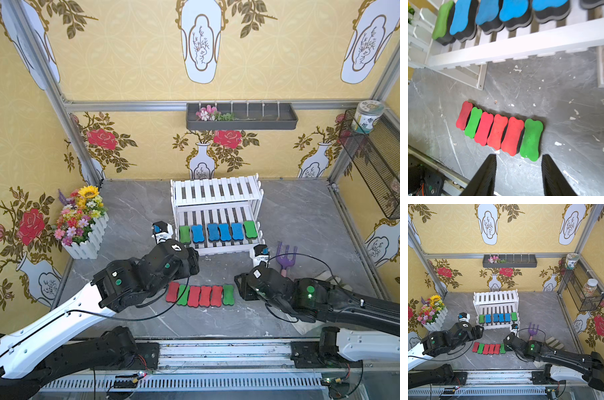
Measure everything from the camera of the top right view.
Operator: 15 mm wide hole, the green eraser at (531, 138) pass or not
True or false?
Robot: false
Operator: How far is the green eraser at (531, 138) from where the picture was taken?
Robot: 8.8 in
